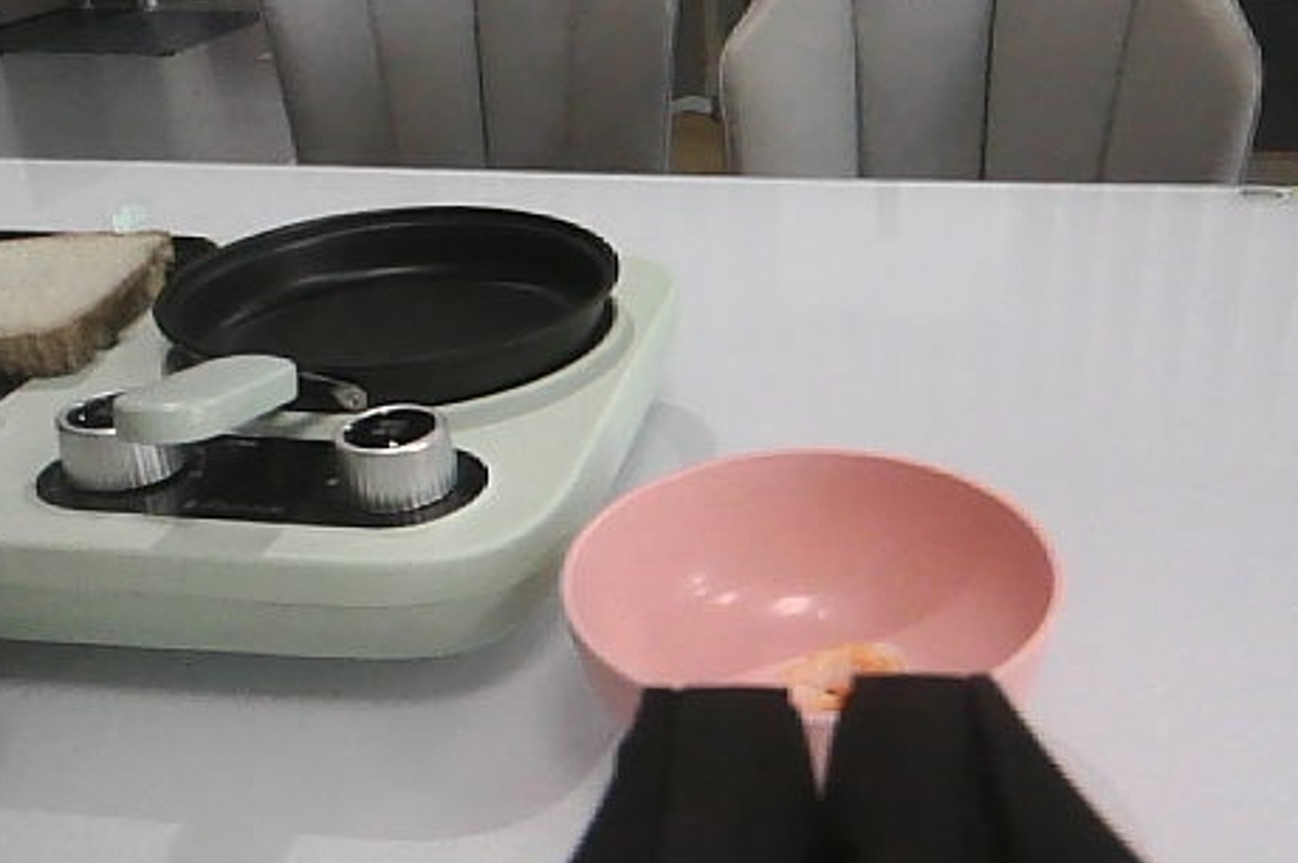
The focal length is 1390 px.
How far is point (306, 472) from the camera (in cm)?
41.6
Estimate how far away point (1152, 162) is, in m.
1.234
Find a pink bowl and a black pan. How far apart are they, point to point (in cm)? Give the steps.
Pink bowl: at (729, 568), depth ≈ 41.7 cm
Black pan: at (435, 300), depth ≈ 56.1 cm
Gap across the image ≈ 15.4 cm
Depth gap = 56.1 - 41.7 = 14.4 cm
Distance = √(gap across the image² + depth gap²) = √(15.4² + 14.4²) = 21.1 cm
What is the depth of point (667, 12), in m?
1.652
